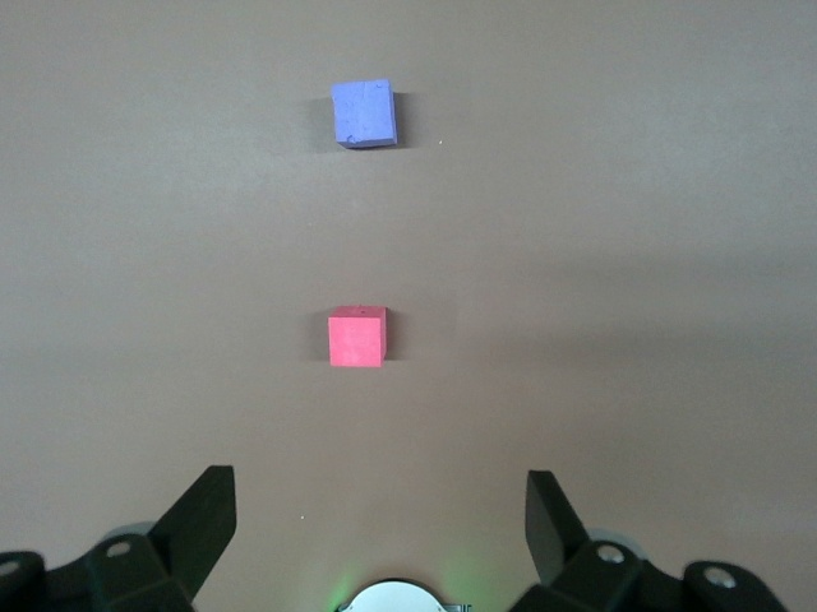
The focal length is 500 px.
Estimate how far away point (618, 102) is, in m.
0.56
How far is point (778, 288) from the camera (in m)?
0.59
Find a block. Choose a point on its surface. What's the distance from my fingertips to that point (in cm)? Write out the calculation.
Where the fingertips would meet: at (381, 498), depth ≈ 16.4 cm
Block: at (364, 102), depth ≈ 51.3 cm
Forward = object depth - fingertip depth = 51.3 - 16.4 = 34.9 cm
Right of the fingertips ≈ -4.0 cm
Down from the fingertips ≈ -28.0 cm
Distance = √(forward² + right² + down²) = √(34.9² + (-4.0)² + (-28.0)²) = 44.9 cm
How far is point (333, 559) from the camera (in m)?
0.70
